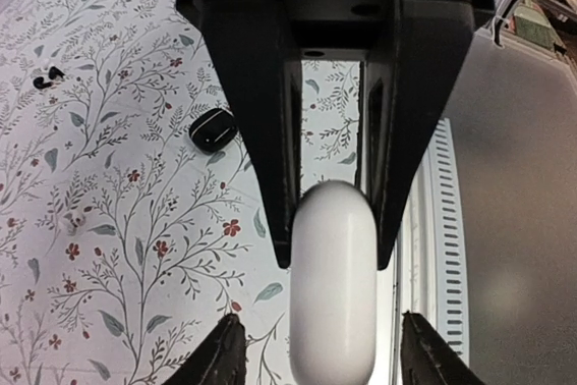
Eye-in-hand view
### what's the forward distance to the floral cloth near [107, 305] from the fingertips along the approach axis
I'd say 10.8 centimeters.

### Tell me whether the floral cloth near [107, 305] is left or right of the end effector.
That's left.

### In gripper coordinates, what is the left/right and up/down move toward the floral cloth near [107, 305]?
The gripper should go 19.8 centimeters left and 14.9 centimeters down.

